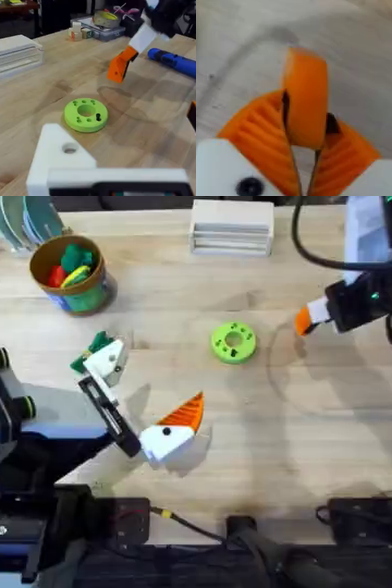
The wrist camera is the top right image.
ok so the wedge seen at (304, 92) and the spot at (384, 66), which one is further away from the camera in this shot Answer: Probably the spot at (384, 66).
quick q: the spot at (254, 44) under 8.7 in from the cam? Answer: no
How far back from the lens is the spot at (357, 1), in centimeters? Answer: Looks like 28.2 cm.
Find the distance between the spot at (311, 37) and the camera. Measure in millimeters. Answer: The depth is 287 mm.
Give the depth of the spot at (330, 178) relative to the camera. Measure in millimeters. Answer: Somewhere near 163 mm.
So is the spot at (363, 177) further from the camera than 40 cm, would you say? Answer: no
